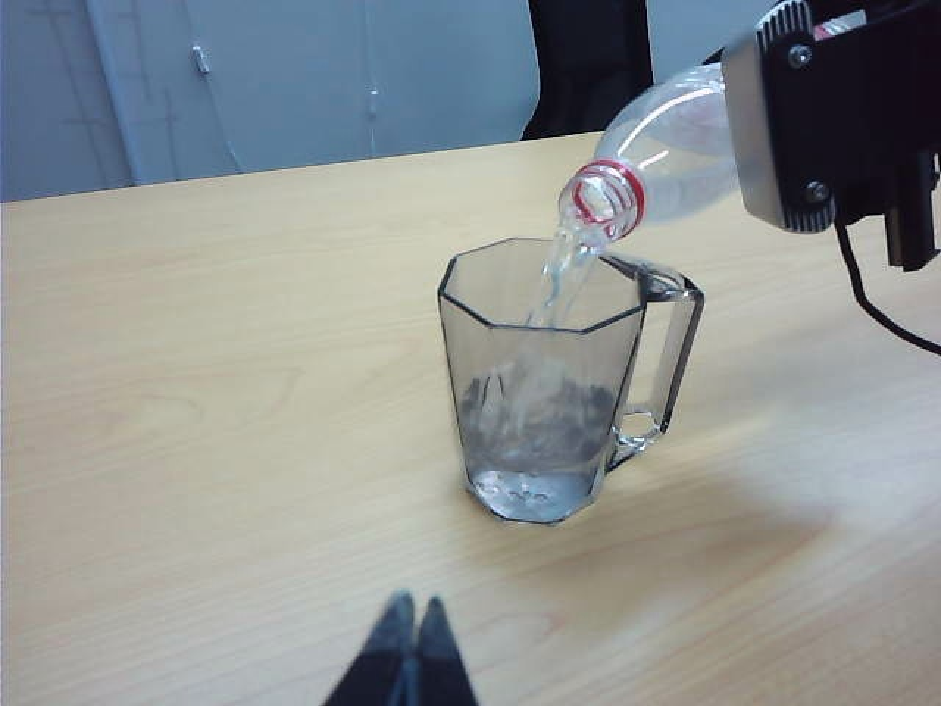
Q1. How much does the bottle located at x=665, y=158 measure along its longest side, in centimetres? Roughly is fine. Return JSON.
A1. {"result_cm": 7}

Q2. Judging by the image, how wide do you think the bottle located at x=665, y=158 is, in centimetres? Roughly is fine. Return JSON.
A2. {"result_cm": 5}

Q3. Please tell me the depth of the bottle located at x=665, y=158 as seen from the camera. Answer in centimetres. Roughly is fine. Return JSON.
A3. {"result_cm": 27}

